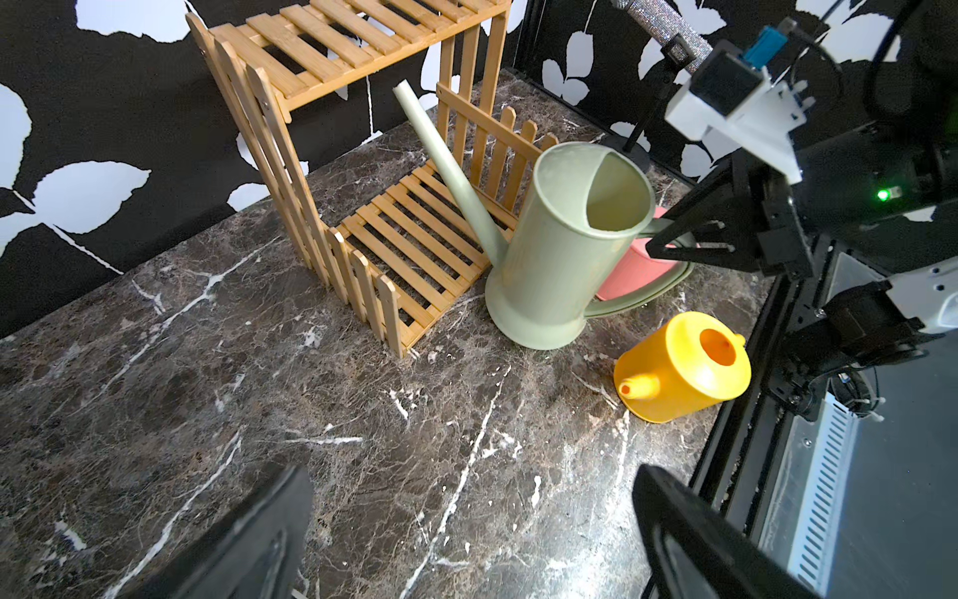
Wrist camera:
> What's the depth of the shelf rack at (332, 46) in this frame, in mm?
277 millimeters
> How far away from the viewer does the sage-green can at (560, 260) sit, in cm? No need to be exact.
32 centimeters
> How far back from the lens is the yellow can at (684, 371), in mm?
351 millimeters
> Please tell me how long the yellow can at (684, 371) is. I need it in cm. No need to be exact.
16 centimeters
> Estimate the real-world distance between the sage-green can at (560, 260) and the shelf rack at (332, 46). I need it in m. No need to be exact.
0.26 meters
